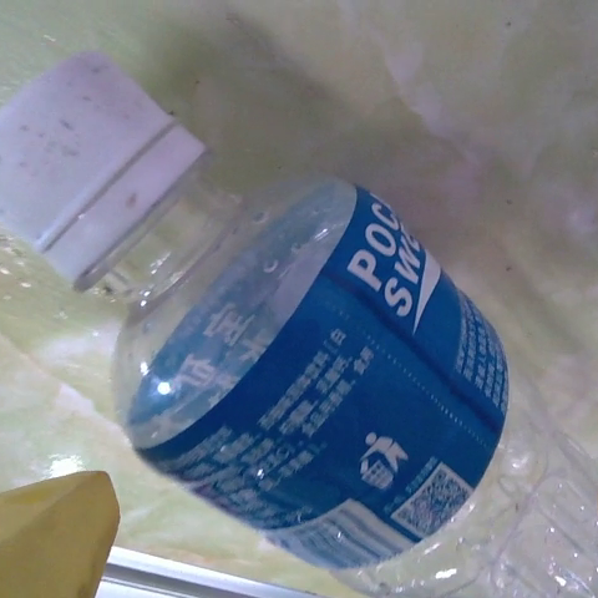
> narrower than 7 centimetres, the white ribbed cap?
Yes.
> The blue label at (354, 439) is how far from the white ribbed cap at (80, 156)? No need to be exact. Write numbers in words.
Five centimetres.
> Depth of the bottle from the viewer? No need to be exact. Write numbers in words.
Seven centimetres.
